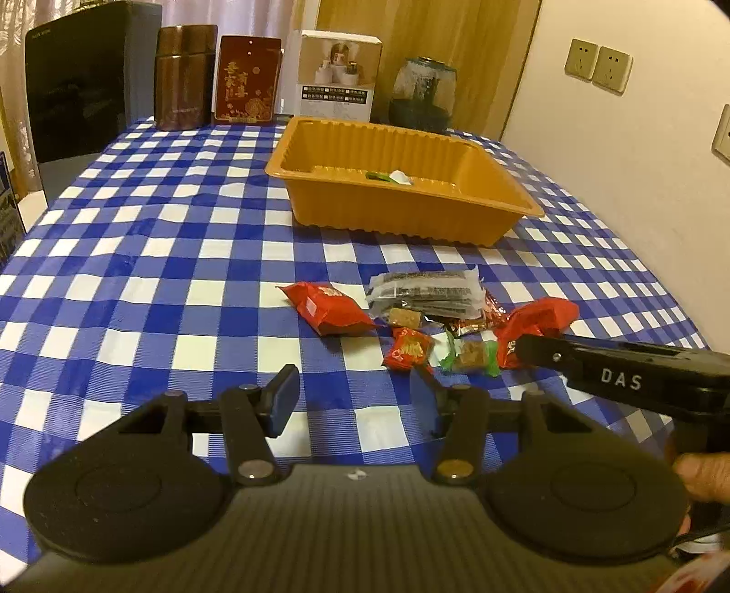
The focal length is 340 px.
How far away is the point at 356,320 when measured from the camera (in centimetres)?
21.4

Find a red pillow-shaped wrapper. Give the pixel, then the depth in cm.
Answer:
(326, 308), 21.0 cm

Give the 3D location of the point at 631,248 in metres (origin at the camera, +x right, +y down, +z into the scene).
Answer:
(0.489, -0.070, 0.454)

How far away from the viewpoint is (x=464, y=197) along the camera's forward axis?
28.8 cm

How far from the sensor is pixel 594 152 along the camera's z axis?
506mm

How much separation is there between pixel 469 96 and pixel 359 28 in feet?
1.016

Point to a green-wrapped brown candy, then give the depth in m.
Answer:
[470, 358], 0.216 m

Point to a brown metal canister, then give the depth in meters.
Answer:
(185, 78), 0.436 meters

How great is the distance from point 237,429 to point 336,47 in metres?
0.564

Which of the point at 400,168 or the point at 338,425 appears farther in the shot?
the point at 400,168

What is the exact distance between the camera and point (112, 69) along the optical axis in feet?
1.618

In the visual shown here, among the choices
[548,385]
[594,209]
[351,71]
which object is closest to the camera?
[548,385]

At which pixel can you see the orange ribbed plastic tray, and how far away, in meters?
(502, 192), 0.366 meters

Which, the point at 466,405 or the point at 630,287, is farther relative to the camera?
the point at 630,287

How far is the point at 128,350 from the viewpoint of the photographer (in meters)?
0.184

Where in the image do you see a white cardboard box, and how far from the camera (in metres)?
(338,73), 0.480 metres

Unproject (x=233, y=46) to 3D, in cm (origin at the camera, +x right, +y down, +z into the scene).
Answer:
(-20.4, -40.4, 43.6)

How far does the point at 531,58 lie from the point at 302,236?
75.9cm

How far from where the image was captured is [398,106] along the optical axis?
591 millimetres

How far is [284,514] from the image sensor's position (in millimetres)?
48

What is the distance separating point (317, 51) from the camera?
44.9cm

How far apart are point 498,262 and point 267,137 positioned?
405 millimetres
